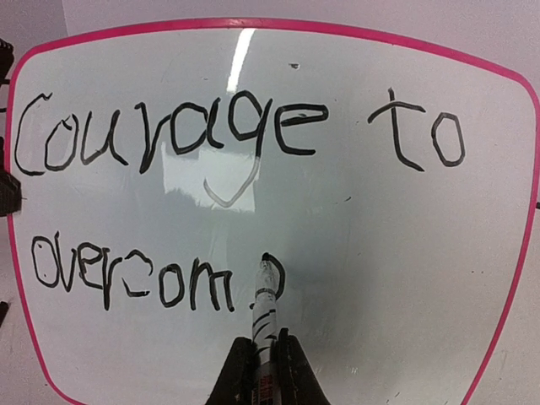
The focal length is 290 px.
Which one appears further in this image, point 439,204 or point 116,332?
point 116,332

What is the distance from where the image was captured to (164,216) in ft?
0.47

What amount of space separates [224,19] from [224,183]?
0.274 ft

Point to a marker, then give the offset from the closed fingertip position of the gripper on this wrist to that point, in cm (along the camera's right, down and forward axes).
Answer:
(265, 304), offset (-0.1, -0.1, 4.5)

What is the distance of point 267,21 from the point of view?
0.407 ft

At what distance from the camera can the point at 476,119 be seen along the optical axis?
0.410 ft

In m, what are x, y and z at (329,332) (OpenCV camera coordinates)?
(0.037, 0.071, 0.147)

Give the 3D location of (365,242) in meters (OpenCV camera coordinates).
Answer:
(0.051, 0.019, 0.138)

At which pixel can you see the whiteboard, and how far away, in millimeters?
(380, 253), 139 millimeters

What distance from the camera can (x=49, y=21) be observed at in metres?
0.13

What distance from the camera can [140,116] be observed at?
135 mm

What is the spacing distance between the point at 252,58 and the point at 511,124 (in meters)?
0.15

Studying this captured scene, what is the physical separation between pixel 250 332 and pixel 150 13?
0.18m

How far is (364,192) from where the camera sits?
135 millimetres

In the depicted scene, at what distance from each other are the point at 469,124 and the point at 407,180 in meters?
0.05

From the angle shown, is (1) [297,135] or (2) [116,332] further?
(2) [116,332]

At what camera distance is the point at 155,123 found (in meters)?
0.14

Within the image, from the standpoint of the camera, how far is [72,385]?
0.17 meters
